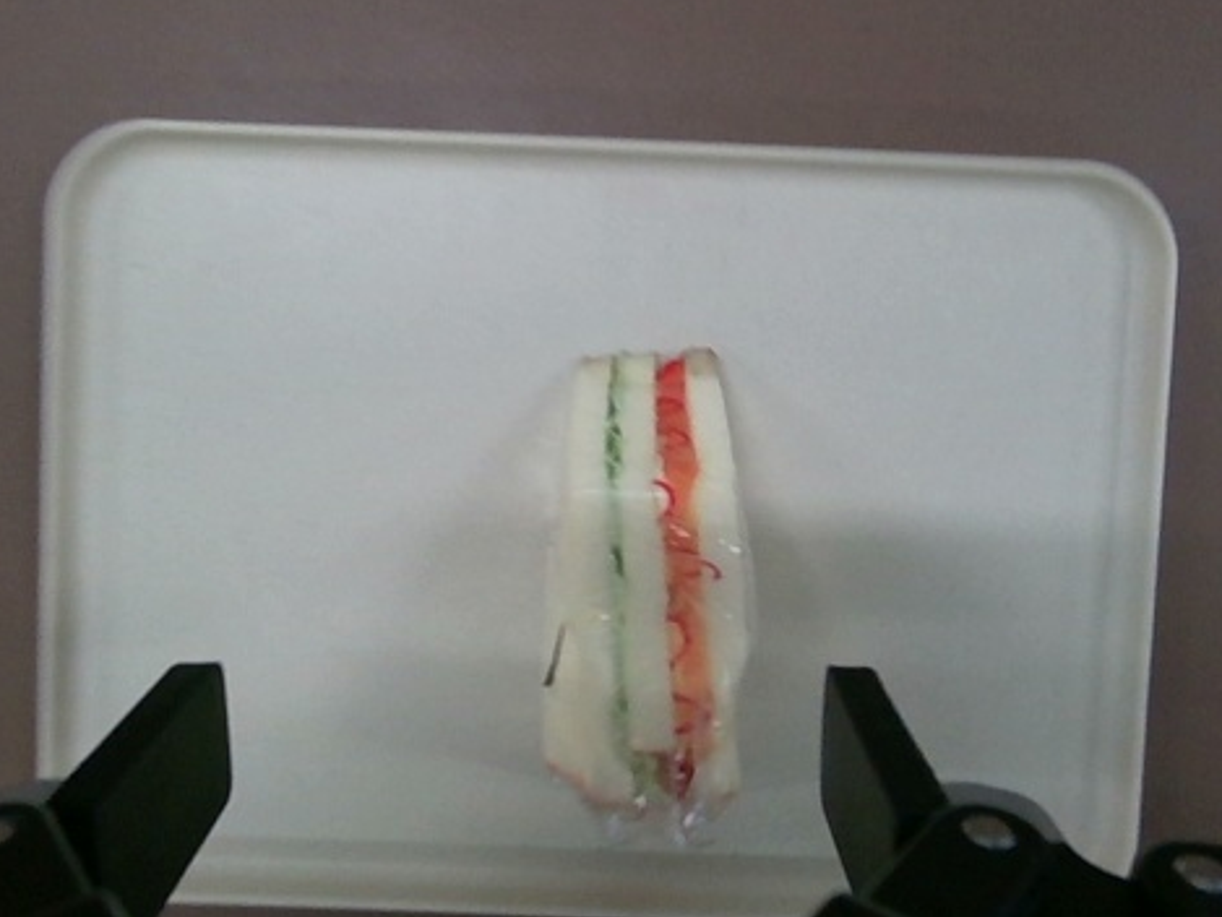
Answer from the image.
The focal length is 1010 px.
How long is the tray seen at (290, 371) please? I need it in cm. Just the number.
Answer:
38.5
Does the tray seen at (290, 371) measure less than 40 cm from side to side? Yes or no?
Answer:
Yes
Please give distance of the tray seen at (290, 371) from the sandwich seen at (652, 579). I need it in cm. Just the number.
Answer:
14.7
Can you tell how far the tray seen at (290, 371) is from the camera? I need it in cm. Just the number.
Answer:
34.5
